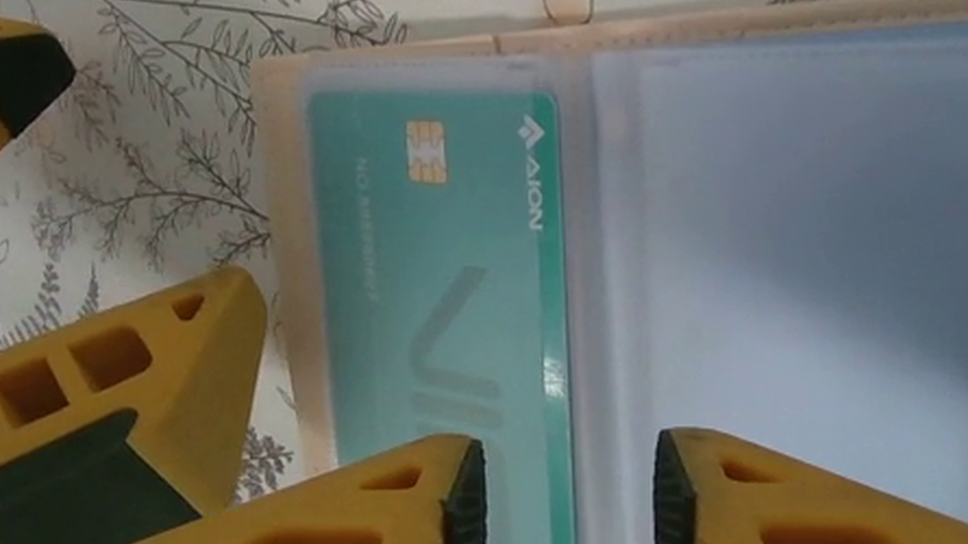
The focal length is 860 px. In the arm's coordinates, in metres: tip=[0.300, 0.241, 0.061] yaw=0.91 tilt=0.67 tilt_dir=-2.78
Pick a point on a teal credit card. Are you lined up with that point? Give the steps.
Teal credit card: pixel (436, 183)
Where the gripper would land if lowered vertically: (726, 359)
Gap right in the picture ≈ -0.054 m
Gap up in the picture ≈ 0.022 m
Picture right, in the arm's axes = (cos(yaw), sin(yaw)) = (cos(0.91), sin(0.91)) = (0.614, 0.790)
Picture up, in the arm's axes = (-sin(yaw), cos(yaw)) = (-0.790, 0.614)
Move = gap right × picture right + gap up × picture up = -0.054 × (0.614, 0.790) + 0.022 × (-0.790, 0.614) = (-0.051, -0.029) m
New position = tip + move = (0.300, 0.241) + (-0.051, -0.029) = (0.249, 0.212) m
Distance to move = √((-0.051)² + (-0.029)²) = 0.059 m
Lined up (within 0.02 m)? 0.059 ≥ 0.02, so no
